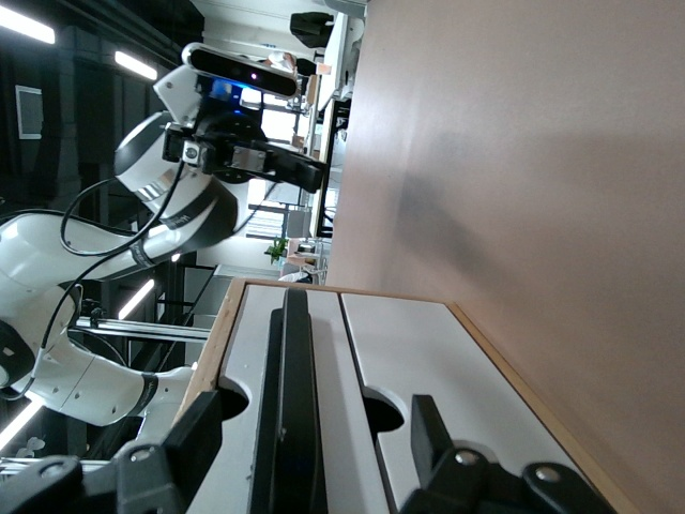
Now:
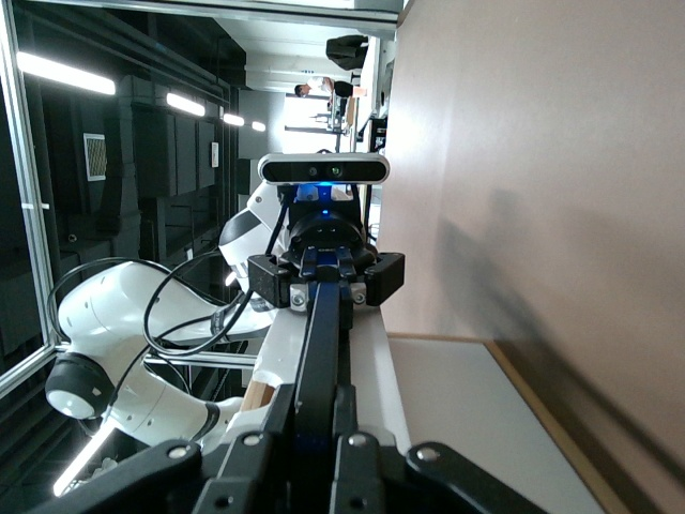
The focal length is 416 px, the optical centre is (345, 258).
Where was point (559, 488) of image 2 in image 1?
[520, 423]
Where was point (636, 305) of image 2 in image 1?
[600, 252]
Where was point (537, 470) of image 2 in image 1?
[500, 408]
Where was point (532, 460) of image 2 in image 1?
[495, 400]
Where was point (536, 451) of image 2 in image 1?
[498, 393]
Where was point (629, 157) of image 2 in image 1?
[604, 112]
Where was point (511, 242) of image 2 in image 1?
[477, 205]
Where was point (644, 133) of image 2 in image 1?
[620, 88]
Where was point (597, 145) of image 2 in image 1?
[572, 103]
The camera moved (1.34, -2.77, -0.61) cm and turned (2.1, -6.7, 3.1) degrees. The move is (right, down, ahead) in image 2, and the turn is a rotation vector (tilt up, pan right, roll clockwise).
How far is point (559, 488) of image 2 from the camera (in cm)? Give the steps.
In image 1: (520, 423)
Lens distortion: small
With the camera's turn undone = (520, 423) rotated by (-2.1, 6.7, -3.1) degrees = (594, 440)
Parallax in y = 440 - 488 = -48 px
Pixels from centre = 440 - 258 = 182 px
Depth = (focal length · move down - pixels from centre · move ahead) / parallax = (416 · (-2.77) - 182 · (-0.61)) / (-48) = (-1152.32 - (-111.02)) / (-48) = -1041.3 / (-48) = 21.7 cm
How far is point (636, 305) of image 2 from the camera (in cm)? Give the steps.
In image 1: (600, 252)
Lens distortion: small
With the camera's turn undone = (600, 252) rotated by (-2.1, 6.7, -3.1) degrees = (672, 251)
Parallax in y = 251 - 305 = -54 px
Pixels from centre = 251 - 258 = -7 px
Depth = (focal length · move down - pixels from centre · move ahead) / parallax = (416 · (-2.77) - (-7) · (-0.61)) / (-54) = (-1152.32 - 4.27) / (-54) = -1156.59 / (-54) = 21.4 cm
